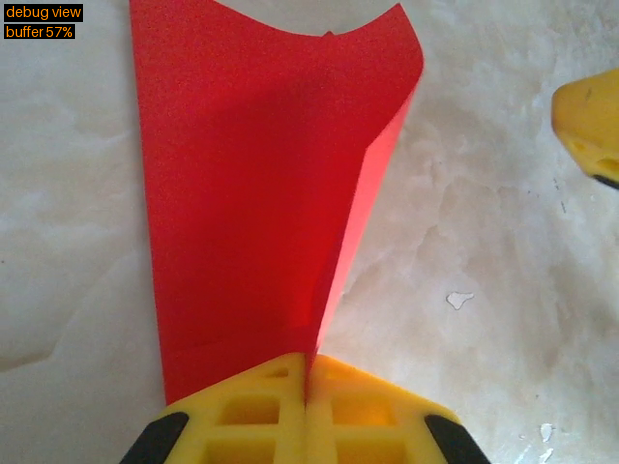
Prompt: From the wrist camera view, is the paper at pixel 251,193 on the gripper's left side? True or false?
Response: true

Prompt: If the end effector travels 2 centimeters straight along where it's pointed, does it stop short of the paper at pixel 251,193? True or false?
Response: true

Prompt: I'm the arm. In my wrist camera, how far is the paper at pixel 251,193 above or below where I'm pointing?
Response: 3.3 centimeters up

